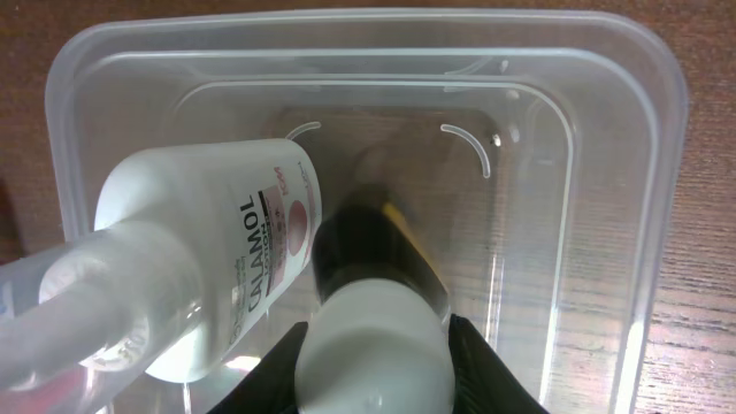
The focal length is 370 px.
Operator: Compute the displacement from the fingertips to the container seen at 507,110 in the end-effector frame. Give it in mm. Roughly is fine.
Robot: 62 mm right, 41 mm up, 95 mm forward
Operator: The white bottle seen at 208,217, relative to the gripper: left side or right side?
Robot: left
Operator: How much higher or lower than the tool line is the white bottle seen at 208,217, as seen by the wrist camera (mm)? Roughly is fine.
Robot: 31 mm up
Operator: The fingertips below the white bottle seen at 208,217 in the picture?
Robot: yes
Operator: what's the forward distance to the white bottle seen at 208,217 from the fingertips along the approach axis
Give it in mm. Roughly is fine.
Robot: 9 mm
